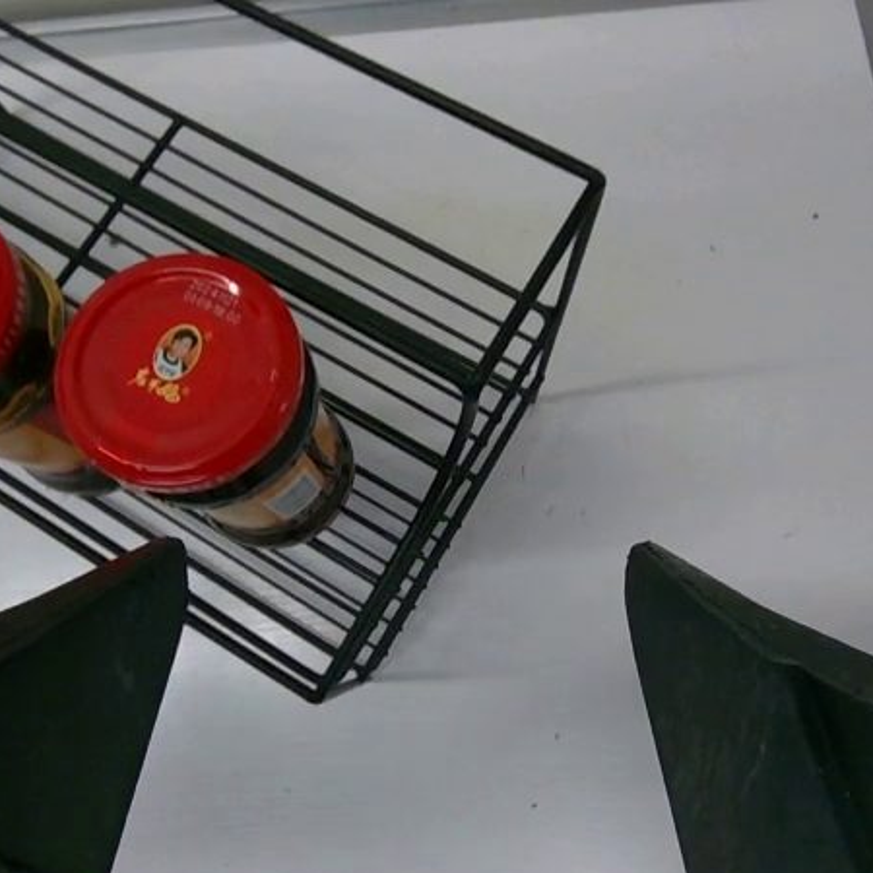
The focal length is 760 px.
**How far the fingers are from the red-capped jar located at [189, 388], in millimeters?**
Roughly 84mm.

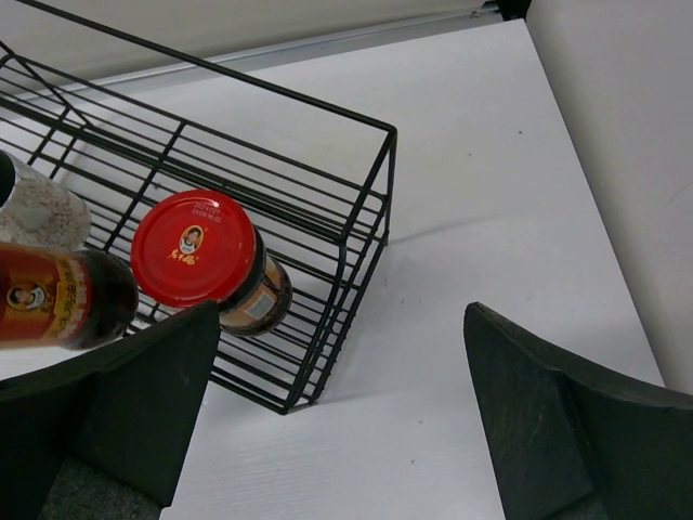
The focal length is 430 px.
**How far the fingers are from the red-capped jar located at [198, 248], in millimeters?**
Roughly 108mm.

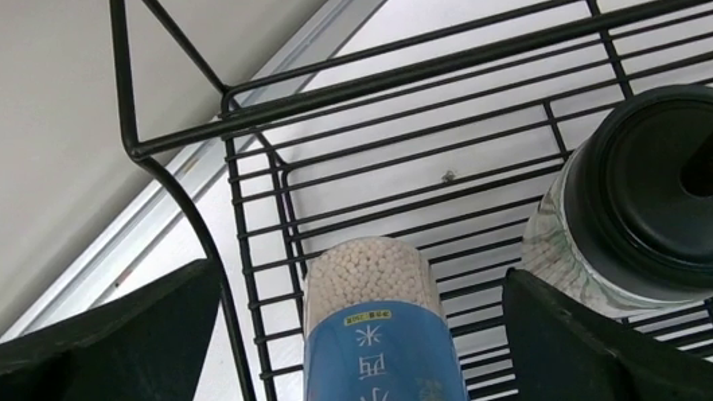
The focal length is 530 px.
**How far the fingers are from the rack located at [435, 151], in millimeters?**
Roughly 284mm.

